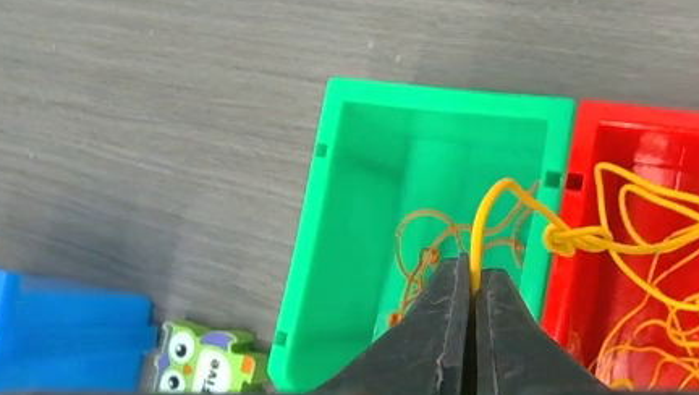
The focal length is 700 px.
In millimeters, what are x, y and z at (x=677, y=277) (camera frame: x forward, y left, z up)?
(314, -157, -39)

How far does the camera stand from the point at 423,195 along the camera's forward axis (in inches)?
15.41

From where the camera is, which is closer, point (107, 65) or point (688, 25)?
point (688, 25)

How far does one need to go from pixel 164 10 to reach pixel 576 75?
294 mm

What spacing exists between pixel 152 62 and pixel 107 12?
2.44 inches

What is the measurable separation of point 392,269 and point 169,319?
0.523ft

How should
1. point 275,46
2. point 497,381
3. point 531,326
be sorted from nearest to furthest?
1. point 497,381
2. point 531,326
3. point 275,46

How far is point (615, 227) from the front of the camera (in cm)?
32.3

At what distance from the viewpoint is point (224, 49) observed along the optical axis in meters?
0.481

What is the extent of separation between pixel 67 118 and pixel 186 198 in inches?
4.97

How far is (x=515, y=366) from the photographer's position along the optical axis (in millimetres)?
86

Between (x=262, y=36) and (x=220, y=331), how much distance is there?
0.612 ft

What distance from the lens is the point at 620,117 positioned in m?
0.269

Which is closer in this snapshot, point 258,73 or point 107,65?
point 258,73

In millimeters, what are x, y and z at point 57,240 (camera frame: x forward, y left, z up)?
(525, 195, -29)

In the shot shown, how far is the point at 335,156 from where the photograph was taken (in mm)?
338

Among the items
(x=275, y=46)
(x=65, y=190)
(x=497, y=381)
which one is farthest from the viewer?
(x=65, y=190)

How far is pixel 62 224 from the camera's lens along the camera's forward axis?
52.6cm

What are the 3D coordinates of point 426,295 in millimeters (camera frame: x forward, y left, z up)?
(122, -14, -17)

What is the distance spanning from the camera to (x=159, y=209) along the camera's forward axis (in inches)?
19.13

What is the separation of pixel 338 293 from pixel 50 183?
0.276m

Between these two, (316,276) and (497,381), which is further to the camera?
(316,276)

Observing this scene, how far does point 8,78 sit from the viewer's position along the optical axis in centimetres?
57.5
